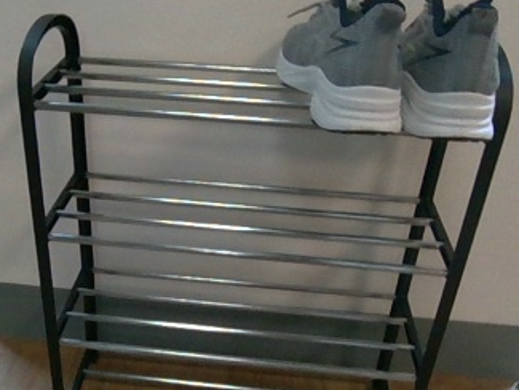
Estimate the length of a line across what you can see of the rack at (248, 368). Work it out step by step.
True span ~ 49.0 cm
Edge pixels: (33, 230), (465, 265)
Span in pixels = sqrt((465 - 33)**2 + (265 - 230)**2) = 433 px
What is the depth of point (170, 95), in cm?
74.1
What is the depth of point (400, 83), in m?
0.580
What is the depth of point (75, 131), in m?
0.872
